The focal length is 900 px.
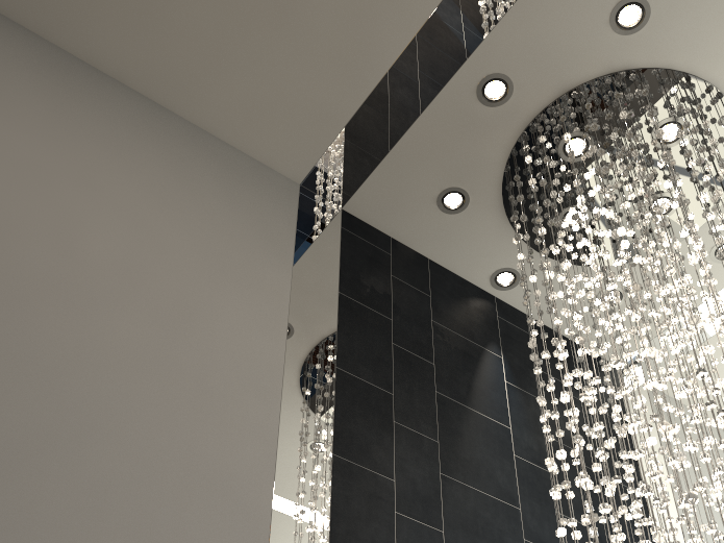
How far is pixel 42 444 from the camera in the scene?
3.24 meters

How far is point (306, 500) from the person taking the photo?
3853 millimetres

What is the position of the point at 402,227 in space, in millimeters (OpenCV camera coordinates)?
(242, -251, 5630)

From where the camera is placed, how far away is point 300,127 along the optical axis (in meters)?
5.18

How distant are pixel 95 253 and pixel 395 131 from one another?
191 cm

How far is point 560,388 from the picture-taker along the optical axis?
5.77 m

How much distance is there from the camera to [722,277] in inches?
232

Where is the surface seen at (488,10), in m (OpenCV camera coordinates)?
(0.61, -1.24, 4.77)

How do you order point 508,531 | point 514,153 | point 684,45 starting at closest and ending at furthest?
1. point 508,531
2. point 684,45
3. point 514,153

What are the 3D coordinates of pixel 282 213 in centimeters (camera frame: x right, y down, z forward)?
(-44, -31, 514)

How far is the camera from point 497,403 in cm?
523

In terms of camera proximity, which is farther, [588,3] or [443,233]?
[443,233]

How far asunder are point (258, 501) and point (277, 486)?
145 mm

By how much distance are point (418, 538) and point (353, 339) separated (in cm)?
116

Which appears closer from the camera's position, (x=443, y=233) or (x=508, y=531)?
(x=508, y=531)

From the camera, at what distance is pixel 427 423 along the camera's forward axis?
4.72 metres

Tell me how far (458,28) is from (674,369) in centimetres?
200

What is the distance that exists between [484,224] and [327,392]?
5.70 feet

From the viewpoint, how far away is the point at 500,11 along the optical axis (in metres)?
4.77

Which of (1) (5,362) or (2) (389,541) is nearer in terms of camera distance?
(1) (5,362)

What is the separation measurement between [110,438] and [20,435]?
1.20 feet

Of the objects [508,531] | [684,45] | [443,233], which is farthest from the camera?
[443,233]

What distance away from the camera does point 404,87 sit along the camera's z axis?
5.03 metres
